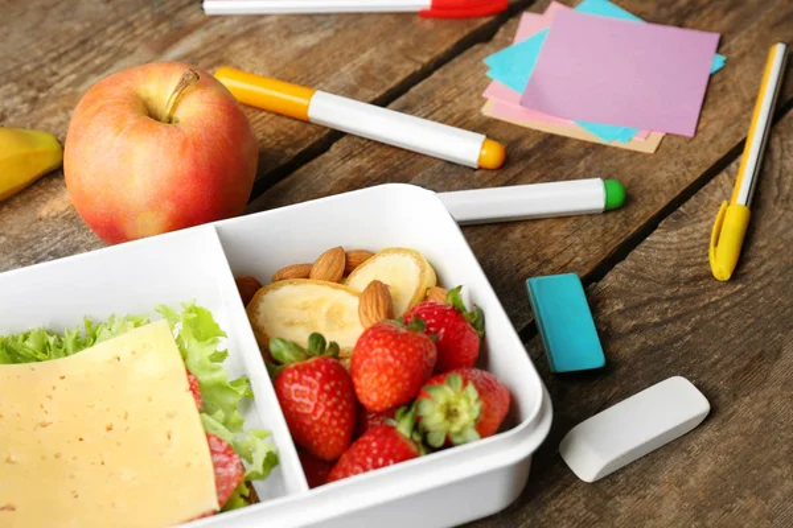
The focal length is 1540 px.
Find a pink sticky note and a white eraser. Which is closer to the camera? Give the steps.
Pink sticky note: pixel (621, 74), depth ≈ 70.0 cm
White eraser: pixel (633, 428), depth ≈ 54.1 cm
Comparison: 54.1 < 70.0
Closer to the camera: white eraser
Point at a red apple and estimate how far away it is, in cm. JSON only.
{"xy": [157, 152], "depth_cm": 57.4}
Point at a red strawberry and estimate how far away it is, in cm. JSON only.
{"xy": [315, 396], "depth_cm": 50.4}
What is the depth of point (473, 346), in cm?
52.6
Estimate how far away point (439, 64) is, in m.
0.71
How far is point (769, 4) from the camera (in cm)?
73.7
